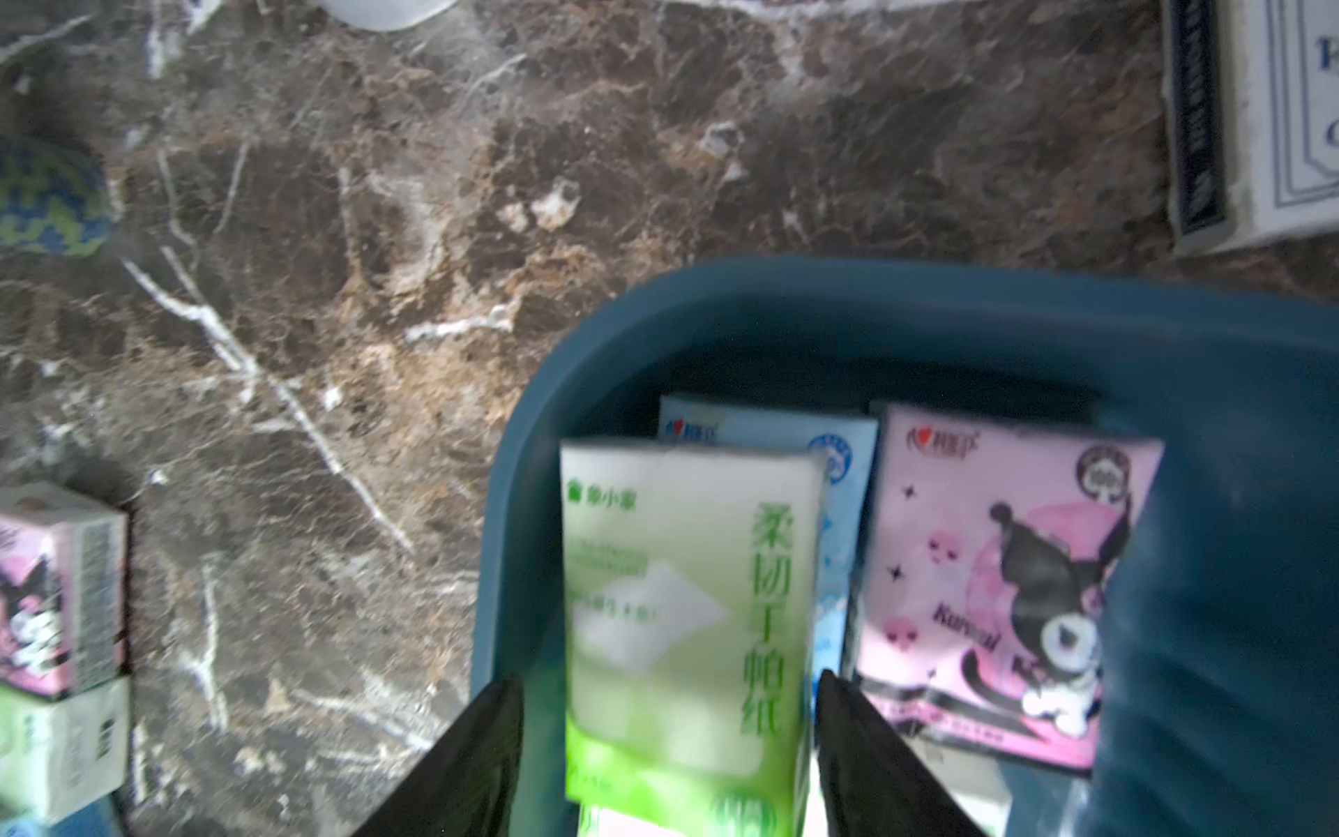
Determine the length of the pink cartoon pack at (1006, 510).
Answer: 64 millimeters
